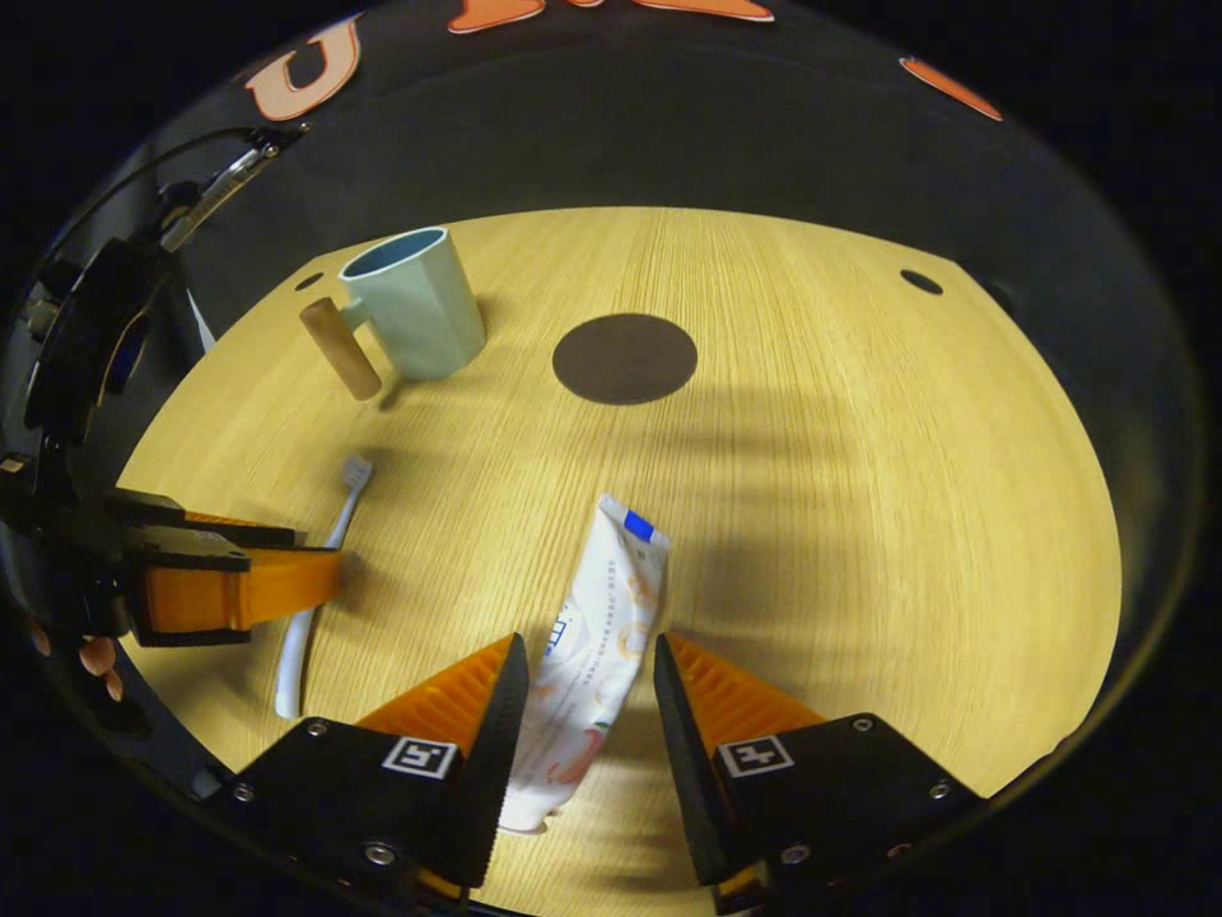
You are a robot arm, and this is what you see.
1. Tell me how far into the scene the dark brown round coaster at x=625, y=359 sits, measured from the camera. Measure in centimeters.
26.0 centimeters
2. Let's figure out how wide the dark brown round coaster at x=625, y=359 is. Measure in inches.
3.9 inches
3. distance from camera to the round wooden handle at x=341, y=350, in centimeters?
20.7 centimeters
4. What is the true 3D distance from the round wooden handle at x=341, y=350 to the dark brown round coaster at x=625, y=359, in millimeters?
185 millimeters
